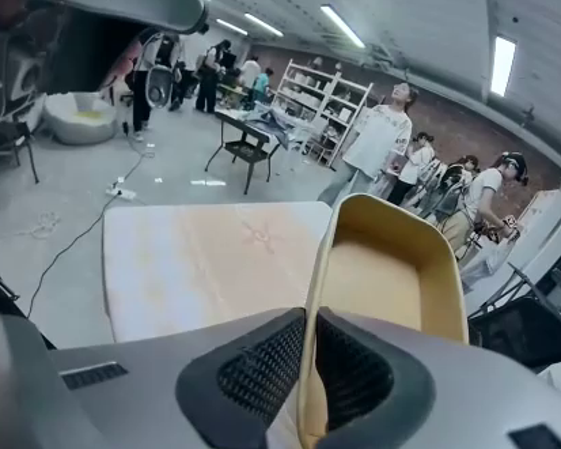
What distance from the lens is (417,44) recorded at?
8.566ft

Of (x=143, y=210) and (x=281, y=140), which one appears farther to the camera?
(x=281, y=140)

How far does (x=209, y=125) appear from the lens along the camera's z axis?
4155mm

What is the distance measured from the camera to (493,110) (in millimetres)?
2396

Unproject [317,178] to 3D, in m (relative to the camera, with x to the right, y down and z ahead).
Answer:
(0.747, -0.937, 4.116)

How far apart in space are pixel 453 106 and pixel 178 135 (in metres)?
5.749

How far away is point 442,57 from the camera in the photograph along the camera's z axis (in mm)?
2502

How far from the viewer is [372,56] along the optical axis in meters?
4.058

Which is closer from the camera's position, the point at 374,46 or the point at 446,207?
the point at 446,207

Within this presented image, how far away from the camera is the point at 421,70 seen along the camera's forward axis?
138.36 inches

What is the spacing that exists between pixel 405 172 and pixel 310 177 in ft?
6.363

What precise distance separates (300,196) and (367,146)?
1480 mm

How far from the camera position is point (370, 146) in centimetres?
181.8

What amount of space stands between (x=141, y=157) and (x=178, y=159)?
1.536 ft

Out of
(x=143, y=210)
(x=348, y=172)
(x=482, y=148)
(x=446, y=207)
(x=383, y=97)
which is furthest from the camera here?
(x=383, y=97)

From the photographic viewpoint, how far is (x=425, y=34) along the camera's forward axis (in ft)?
7.079

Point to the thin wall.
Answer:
[310,306]

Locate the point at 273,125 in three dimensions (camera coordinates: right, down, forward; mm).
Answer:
(-104, -1186, 2333)

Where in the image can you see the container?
(395, 265)
